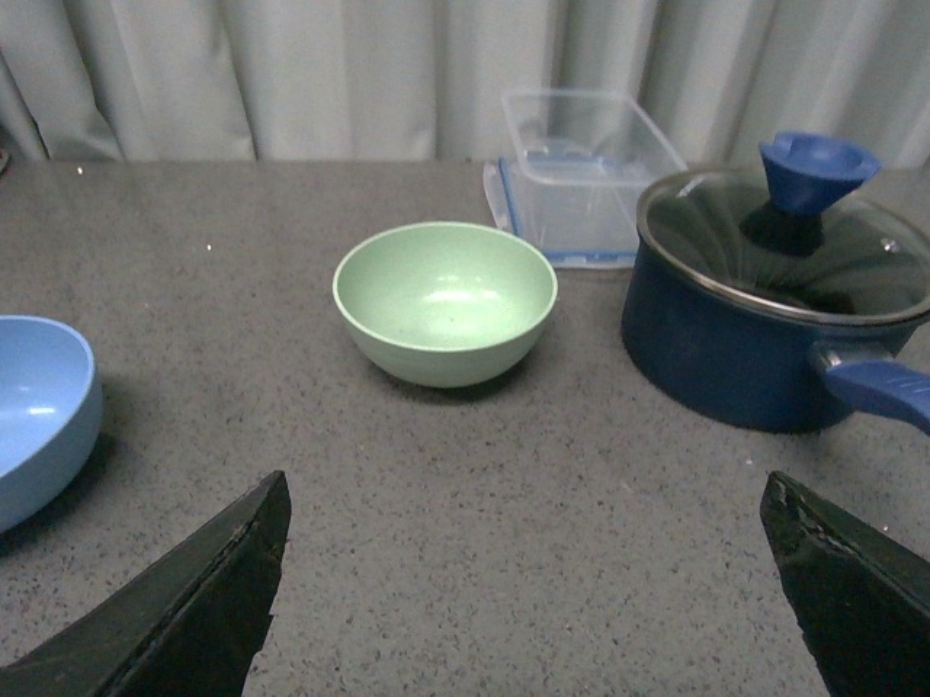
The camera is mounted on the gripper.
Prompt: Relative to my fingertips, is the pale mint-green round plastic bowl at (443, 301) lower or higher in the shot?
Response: higher

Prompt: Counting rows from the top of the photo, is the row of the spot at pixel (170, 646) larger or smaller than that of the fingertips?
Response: larger

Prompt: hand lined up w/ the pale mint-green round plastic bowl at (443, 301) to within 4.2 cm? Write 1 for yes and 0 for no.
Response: 0

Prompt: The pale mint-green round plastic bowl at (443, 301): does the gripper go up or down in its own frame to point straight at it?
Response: down

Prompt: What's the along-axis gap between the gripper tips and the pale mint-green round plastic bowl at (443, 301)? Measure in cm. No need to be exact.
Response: approx. 30 cm

